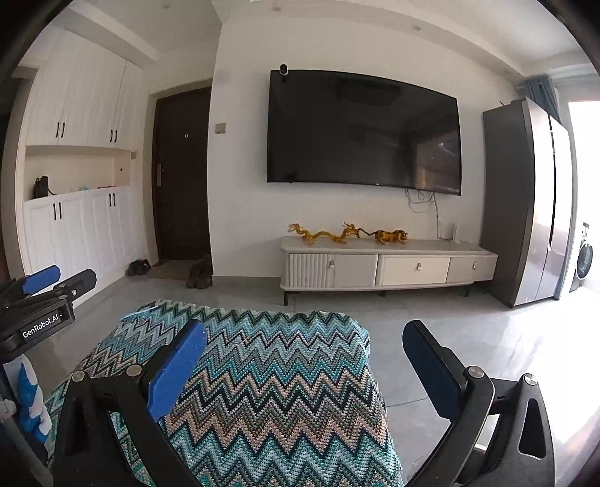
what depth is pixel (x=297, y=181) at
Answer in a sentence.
Pixel (x=297, y=181) is at a depth of 1548 mm.
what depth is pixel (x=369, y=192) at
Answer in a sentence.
Pixel (x=369, y=192) is at a depth of 1621 mm.
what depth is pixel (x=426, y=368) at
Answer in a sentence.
Pixel (x=426, y=368) is at a depth of 82 mm.
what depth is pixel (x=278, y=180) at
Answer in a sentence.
Pixel (x=278, y=180) is at a depth of 1535 mm.
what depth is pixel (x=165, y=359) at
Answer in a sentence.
Pixel (x=165, y=359) is at a depth of 74 mm.
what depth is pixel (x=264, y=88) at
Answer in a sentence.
Pixel (x=264, y=88) is at a depth of 1396 mm.
